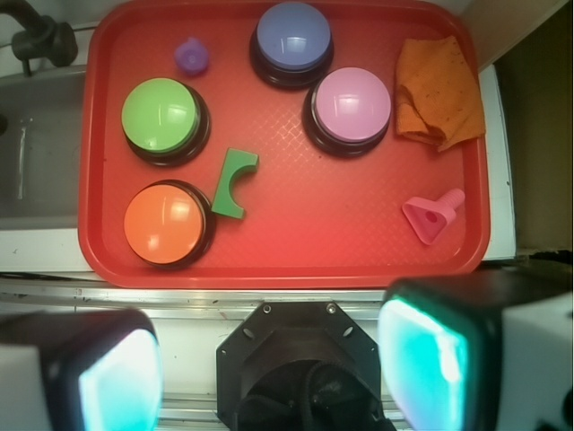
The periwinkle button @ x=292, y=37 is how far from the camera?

The camera is 26.5 centimeters from the periwinkle button @ x=292, y=37.

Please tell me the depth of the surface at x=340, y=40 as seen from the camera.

Looks like 30.2 centimeters.

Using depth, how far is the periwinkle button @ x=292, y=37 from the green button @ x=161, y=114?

My estimate is 13.9 centimeters.

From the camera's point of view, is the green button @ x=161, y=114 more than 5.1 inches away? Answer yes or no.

Yes

